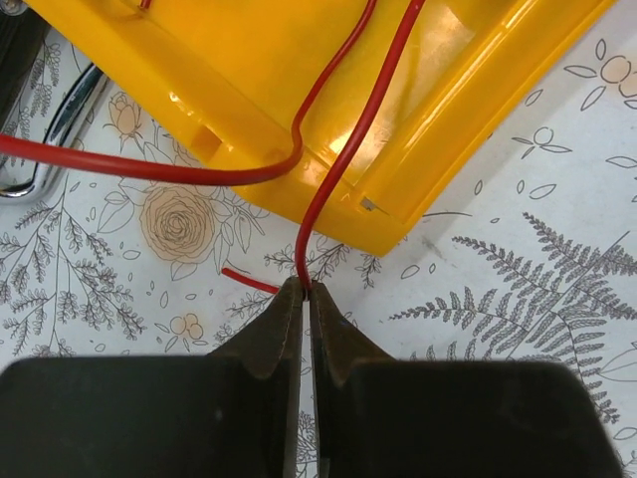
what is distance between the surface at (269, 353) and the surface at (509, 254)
The Euclidean distance from the surface at (269, 353) to the surface at (509, 254) measures 12cm.
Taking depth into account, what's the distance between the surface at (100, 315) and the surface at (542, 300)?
The surface at (100, 315) and the surface at (542, 300) sit about 21cm from each other.
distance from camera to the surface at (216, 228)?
The camera is separated from the surface at (216, 228) by 18cm.
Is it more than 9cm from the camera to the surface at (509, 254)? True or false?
True
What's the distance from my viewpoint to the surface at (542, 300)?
The surface at (542, 300) has a depth from the camera of 16cm.
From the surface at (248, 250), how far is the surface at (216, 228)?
As the crow flies, the surface at (248, 250) to the surface at (216, 228) is 2cm.
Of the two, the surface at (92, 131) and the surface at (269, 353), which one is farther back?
Between the surface at (269, 353) and the surface at (92, 131), the one that lies farther from the camera is the surface at (92, 131).
